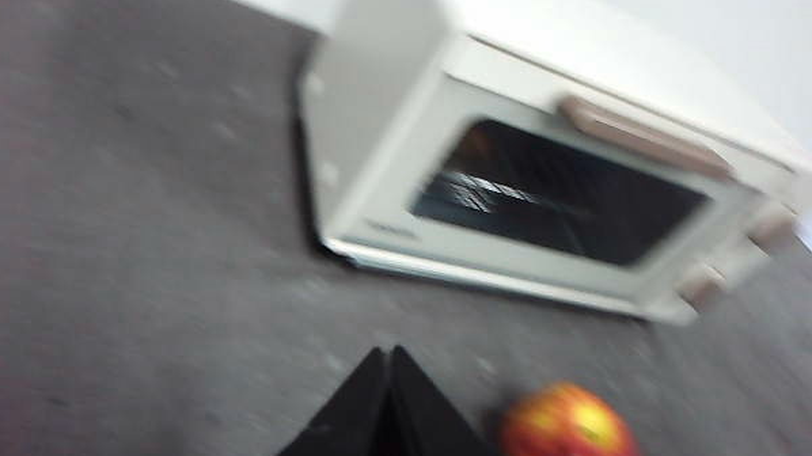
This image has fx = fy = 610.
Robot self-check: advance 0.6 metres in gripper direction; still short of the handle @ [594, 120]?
No.
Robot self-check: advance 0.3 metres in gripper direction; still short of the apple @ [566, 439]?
No.
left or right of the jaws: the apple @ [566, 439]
Hmm, right.
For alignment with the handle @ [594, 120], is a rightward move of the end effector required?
Yes.
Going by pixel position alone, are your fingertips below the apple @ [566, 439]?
No.
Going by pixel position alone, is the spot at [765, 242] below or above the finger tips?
In the image, the spot at [765, 242] is above the finger tips.
